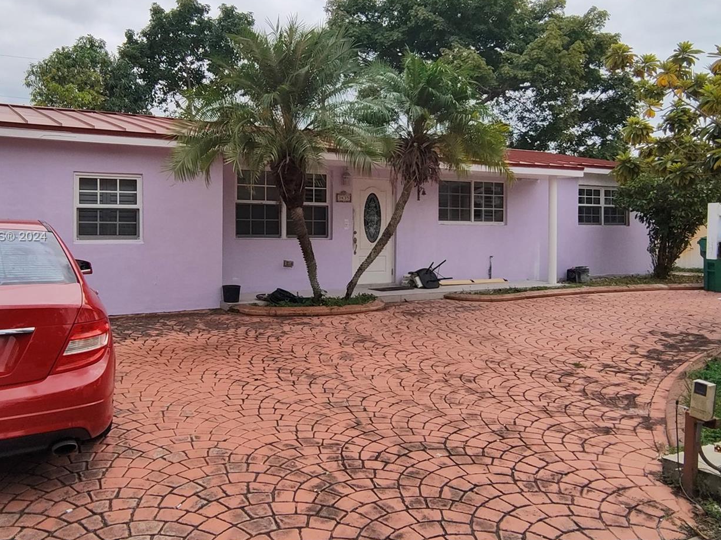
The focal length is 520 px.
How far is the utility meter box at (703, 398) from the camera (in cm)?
296.9
